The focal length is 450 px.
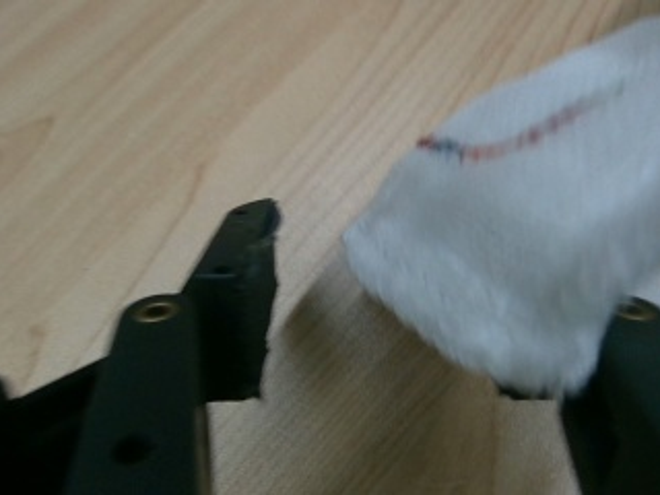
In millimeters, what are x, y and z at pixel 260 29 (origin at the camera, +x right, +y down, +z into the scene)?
(-25, -78, 160)

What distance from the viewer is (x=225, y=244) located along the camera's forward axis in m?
0.089

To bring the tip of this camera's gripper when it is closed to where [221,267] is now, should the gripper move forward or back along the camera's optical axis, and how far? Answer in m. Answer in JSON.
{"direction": "back", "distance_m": 0.031}

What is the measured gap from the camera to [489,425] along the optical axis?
99mm

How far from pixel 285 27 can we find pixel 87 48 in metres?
0.077

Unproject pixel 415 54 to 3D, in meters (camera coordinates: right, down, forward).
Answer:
(0.028, -0.063, 0.146)

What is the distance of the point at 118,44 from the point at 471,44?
128mm

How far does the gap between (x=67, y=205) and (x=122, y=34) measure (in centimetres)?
7.4

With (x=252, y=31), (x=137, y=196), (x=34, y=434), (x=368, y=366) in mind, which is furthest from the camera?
(x=252, y=31)

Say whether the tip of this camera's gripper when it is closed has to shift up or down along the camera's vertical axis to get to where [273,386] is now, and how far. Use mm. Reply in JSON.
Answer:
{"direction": "down", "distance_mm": 32}

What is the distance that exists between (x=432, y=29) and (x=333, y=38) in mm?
33

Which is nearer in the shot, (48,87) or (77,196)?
(77,196)

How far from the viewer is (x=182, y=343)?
6.7 cm

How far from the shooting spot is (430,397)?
103 mm

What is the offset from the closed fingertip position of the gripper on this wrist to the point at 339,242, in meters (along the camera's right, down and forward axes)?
(-0.008, -0.003, 0.011)

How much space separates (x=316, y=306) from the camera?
116mm

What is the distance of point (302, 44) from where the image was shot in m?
0.155

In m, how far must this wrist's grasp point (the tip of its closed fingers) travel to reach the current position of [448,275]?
0.034

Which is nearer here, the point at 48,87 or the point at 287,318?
the point at 287,318

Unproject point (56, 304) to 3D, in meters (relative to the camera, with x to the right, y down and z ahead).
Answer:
(-0.077, 0.016, 0.127)

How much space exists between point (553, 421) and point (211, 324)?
7.6cm

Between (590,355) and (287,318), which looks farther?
(287,318)

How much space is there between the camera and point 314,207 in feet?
0.419

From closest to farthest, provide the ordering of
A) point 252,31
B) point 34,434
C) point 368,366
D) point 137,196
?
point 34,434 → point 368,366 → point 137,196 → point 252,31

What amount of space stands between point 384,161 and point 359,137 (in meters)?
0.012

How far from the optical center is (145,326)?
2.77 inches

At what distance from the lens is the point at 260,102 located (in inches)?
5.77
